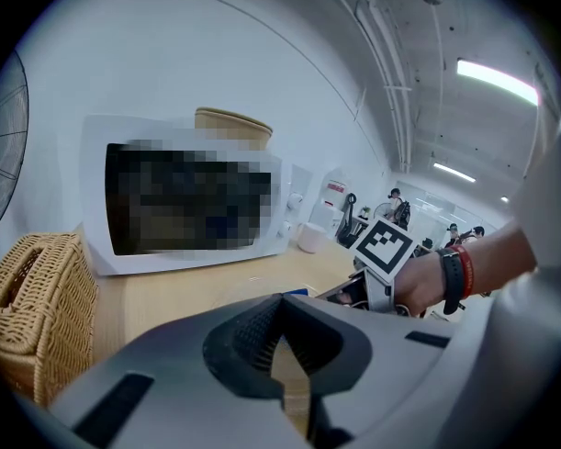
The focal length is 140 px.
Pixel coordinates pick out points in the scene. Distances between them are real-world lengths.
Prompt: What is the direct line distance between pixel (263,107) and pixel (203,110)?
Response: About 90.6 cm

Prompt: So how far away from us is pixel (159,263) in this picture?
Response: About 19.5 cm

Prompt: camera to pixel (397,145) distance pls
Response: About 288.4 cm

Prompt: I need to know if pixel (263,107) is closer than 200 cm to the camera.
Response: Yep

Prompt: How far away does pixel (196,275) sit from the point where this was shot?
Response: About 24.6 cm

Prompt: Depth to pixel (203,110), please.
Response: About 19.9 cm

